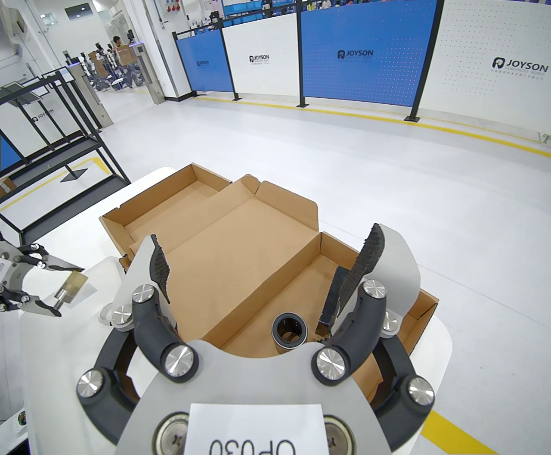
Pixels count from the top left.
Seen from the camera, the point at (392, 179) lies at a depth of 155 cm.
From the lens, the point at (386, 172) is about 161 cm away.
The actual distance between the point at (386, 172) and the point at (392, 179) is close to 8 cm.
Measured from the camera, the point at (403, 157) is 170 cm away.
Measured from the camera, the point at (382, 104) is 221 cm away.
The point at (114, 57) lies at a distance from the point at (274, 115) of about 394 cm.
